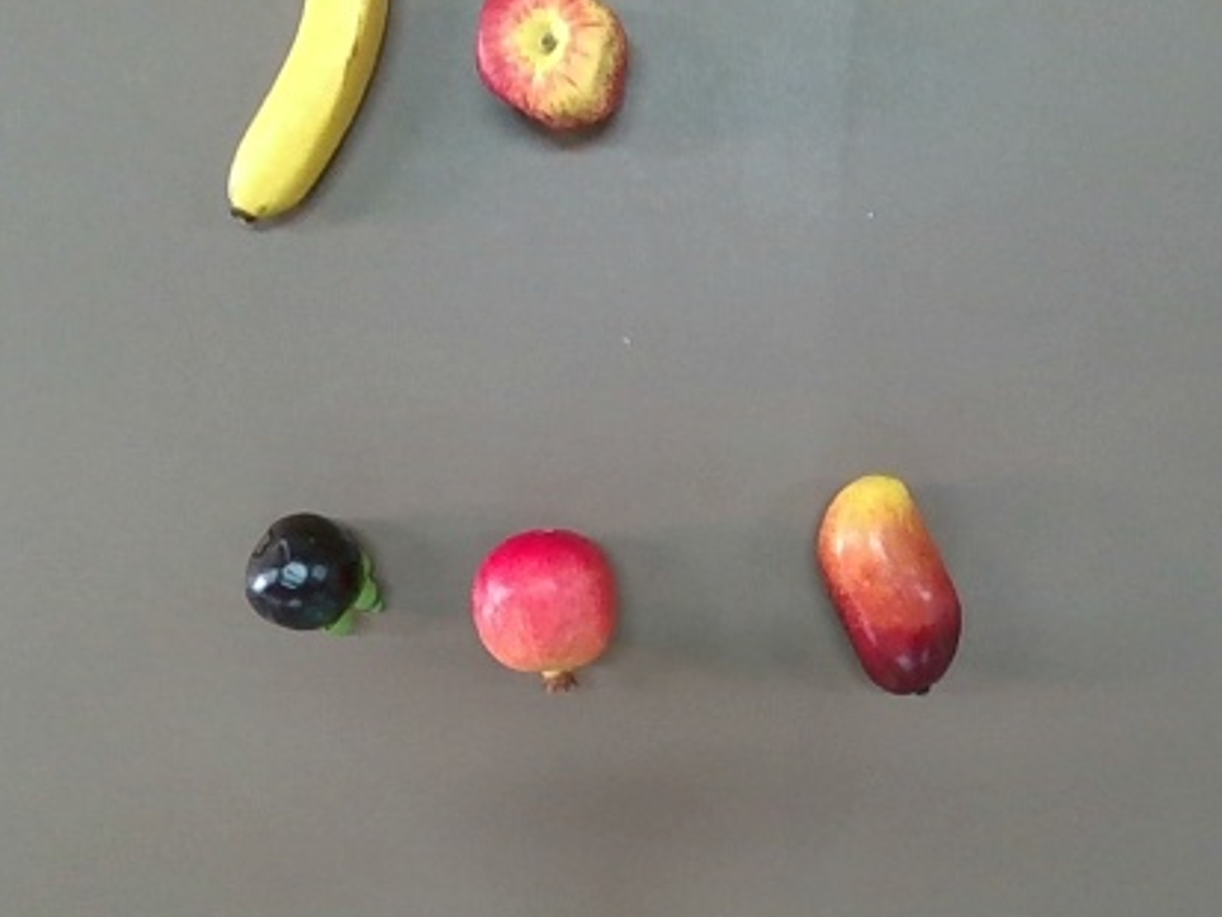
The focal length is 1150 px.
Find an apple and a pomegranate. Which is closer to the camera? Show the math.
Apple: pixel (557, 51), depth ~ 53.1 cm
Pomegranate: pixel (545, 604), depth ~ 59.4 cm
Compare the depths: 53.1 < 59.4
Closer to the camera: apple
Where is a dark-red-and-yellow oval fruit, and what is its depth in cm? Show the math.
Location: (889, 587)
Edge pixels: (843, 486), (937, 684)
Size in pixels = sqrt((937 - 843)**2 + (684 - 486)**2) = 219 px
Real size ~ 11.9 cm
Distance = focal length * real size / size in pixels = 1150 * 11.9 / 219 = 62.5 cm
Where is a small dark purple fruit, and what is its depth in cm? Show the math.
Location: (309, 575)
Edge pixels: (247, 572), (368, 572)
Size in pixels = 368 - 247 = 121 px
Real size ~ 6.1 cm
Distance = focal length * real size / size in pixels = 1150 * 6.1 / 121 = 58.0 cm
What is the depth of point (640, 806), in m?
0.687
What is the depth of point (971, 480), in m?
0.640
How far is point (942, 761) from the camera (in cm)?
68.1
